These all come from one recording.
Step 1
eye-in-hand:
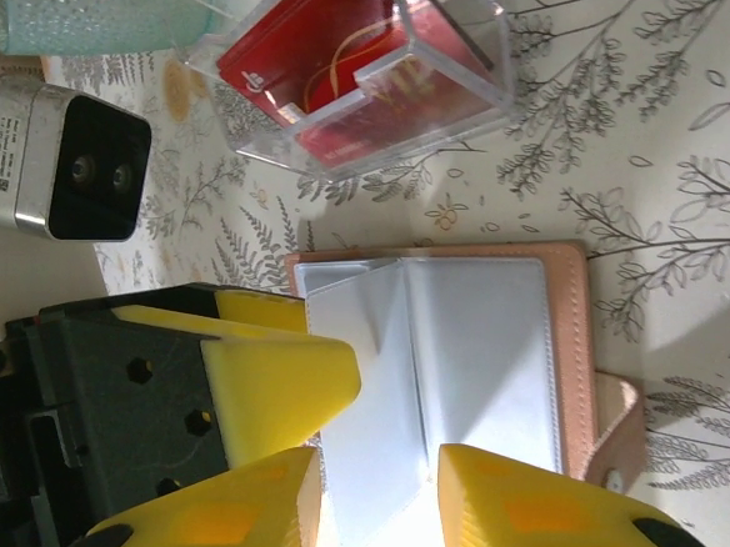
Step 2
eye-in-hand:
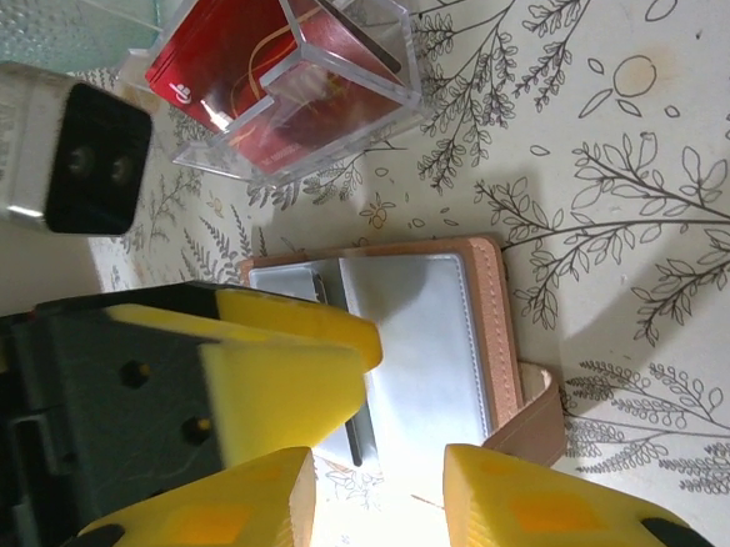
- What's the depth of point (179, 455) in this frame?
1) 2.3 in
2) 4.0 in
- 2
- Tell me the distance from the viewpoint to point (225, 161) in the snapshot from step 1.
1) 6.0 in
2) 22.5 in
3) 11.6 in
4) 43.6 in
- 3
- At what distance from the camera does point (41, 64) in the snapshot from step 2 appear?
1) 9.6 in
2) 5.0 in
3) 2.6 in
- 1
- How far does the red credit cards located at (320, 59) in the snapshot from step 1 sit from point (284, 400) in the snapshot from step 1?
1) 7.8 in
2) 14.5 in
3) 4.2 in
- 3
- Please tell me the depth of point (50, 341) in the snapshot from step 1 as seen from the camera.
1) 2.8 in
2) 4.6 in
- 2
